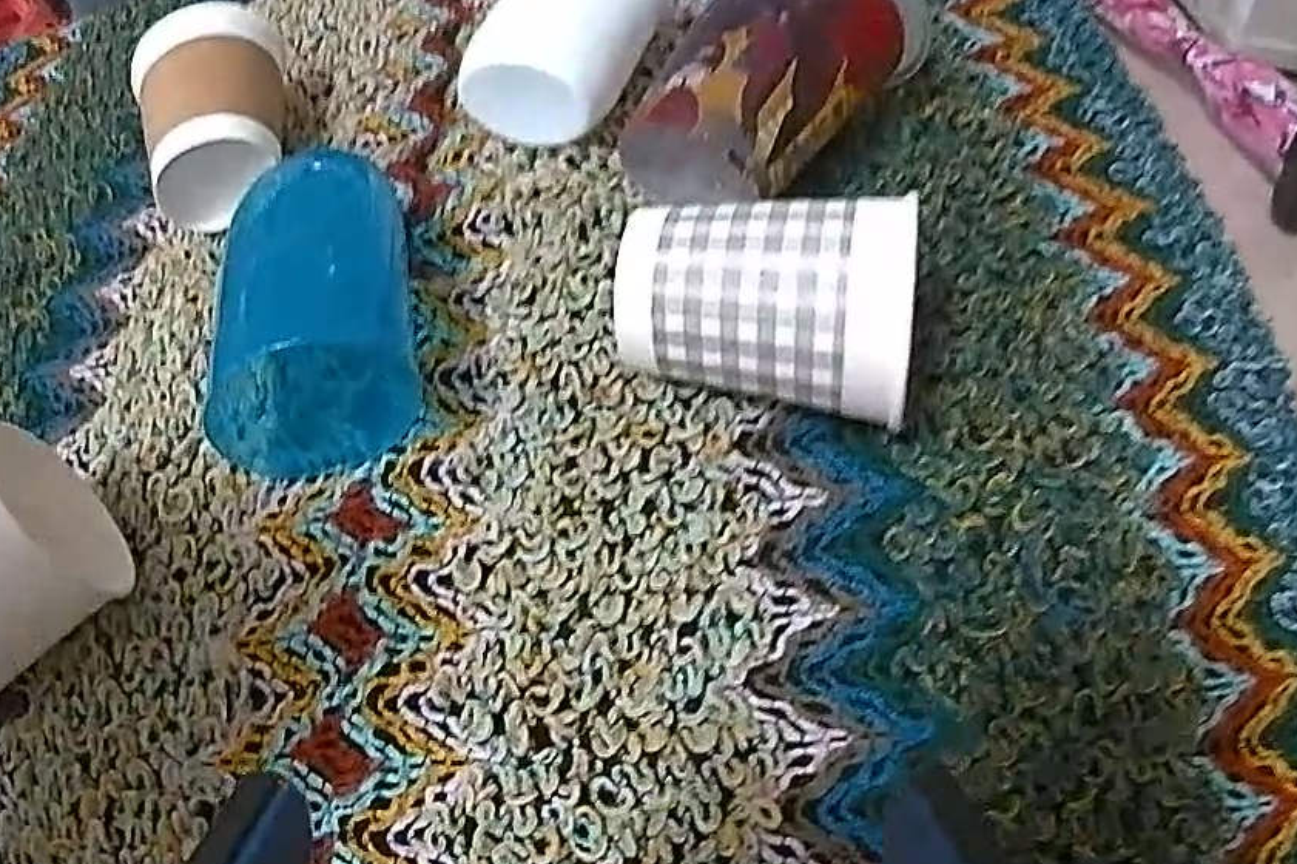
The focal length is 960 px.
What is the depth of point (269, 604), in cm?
27.9
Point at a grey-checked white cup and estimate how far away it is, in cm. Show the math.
Position in the image: (773, 309)
Opposite edges: (761, 398), (767, 200)
Size in pixels = sqrt((767 - 761)^2 + (398 - 200)^2) = 198 px
Real size: about 5.5 cm
Depth = focal length * real size / size in pixels = 960 * 5.5 / 198 = 26.7 cm
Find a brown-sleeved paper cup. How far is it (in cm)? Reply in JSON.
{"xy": [210, 101], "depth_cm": 31.2}
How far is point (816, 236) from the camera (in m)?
0.240
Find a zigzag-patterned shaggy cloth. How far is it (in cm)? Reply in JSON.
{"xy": [665, 679], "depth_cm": 25.5}
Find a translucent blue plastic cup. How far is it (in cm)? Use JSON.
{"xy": [313, 317], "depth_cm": 24.8}
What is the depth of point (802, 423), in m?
0.289
